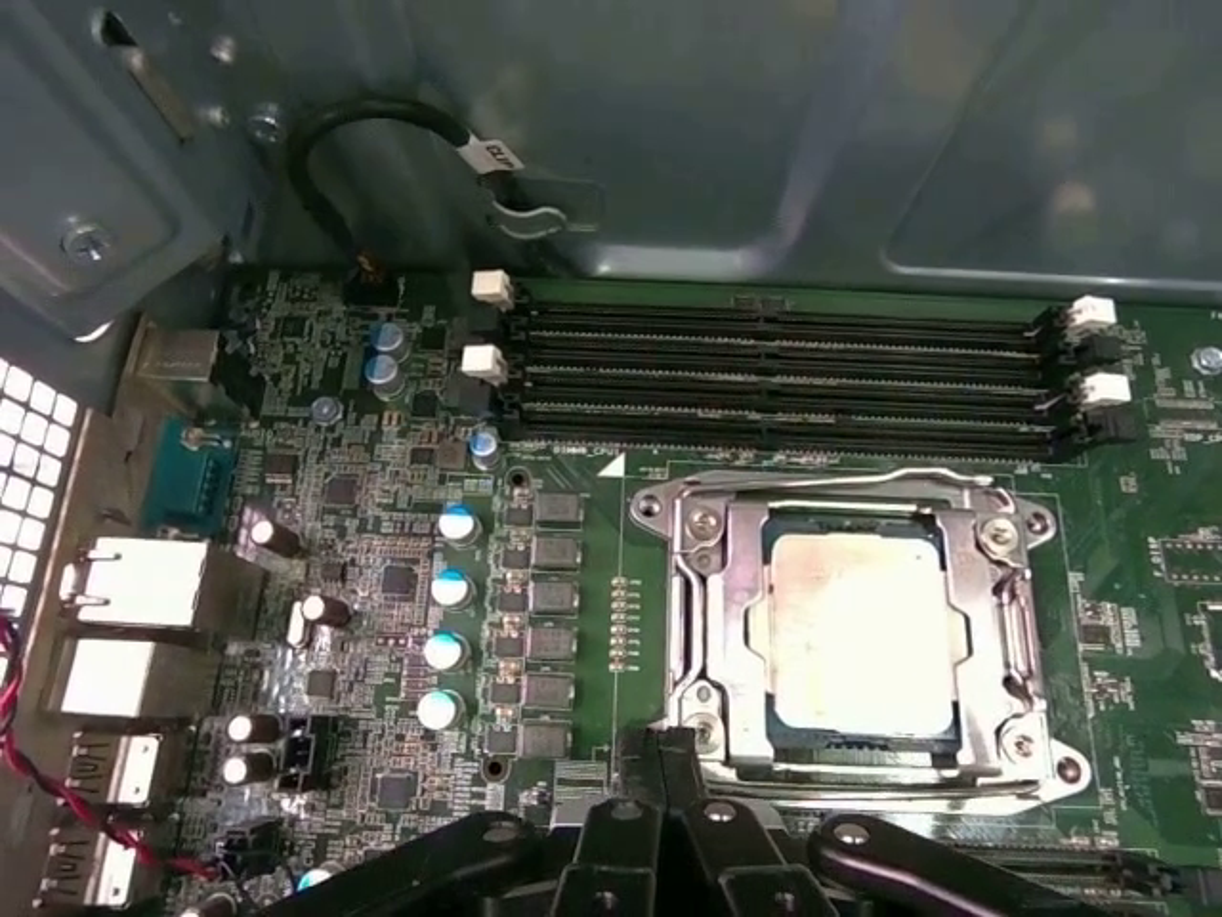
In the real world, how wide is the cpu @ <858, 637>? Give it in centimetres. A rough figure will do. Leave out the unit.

5

